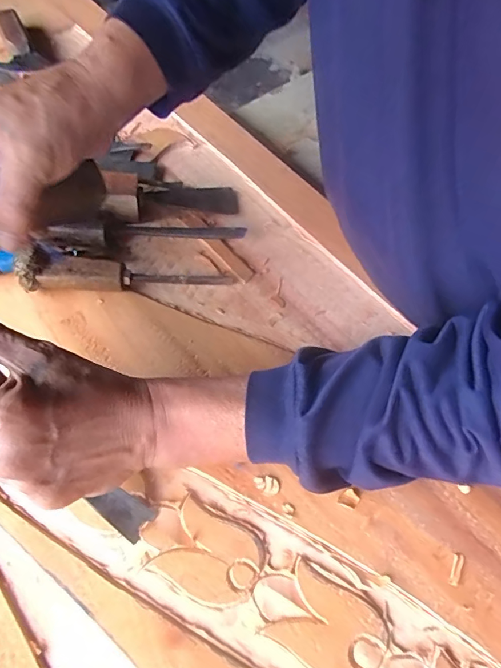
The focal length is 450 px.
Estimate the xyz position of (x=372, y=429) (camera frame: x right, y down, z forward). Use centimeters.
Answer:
(7.4, 5.9, 26.8)

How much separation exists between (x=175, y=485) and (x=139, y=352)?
116 millimetres

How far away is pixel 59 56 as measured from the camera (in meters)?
0.613

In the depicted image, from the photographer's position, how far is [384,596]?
283 mm

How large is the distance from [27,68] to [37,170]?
327 millimetres

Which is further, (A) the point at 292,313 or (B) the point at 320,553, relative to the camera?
(A) the point at 292,313

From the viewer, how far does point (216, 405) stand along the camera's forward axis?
0.286m

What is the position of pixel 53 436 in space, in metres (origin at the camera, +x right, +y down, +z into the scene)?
(-0.110, 0.058, 0.250)

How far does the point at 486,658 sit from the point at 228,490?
196 millimetres

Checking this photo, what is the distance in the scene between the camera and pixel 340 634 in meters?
0.270

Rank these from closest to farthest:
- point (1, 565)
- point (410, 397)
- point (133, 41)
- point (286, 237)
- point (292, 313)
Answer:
point (410, 397) < point (1, 565) < point (133, 41) < point (292, 313) < point (286, 237)

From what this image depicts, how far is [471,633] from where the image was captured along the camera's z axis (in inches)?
10.64

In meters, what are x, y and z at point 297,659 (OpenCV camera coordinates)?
(0.030, 0.206, 0.266)

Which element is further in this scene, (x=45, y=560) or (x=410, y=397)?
(x=45, y=560)

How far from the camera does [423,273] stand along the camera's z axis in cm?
33.2

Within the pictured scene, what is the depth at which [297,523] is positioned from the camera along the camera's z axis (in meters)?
0.308

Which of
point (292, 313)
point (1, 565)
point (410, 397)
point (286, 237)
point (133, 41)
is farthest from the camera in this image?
point (286, 237)

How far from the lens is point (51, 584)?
29.1cm

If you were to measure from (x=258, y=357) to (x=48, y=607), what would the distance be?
23.1cm

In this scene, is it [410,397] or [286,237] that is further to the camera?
[286,237]

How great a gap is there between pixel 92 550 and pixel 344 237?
339 millimetres

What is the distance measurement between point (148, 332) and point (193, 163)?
21.3 cm

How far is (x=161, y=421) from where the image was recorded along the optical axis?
0.937 ft
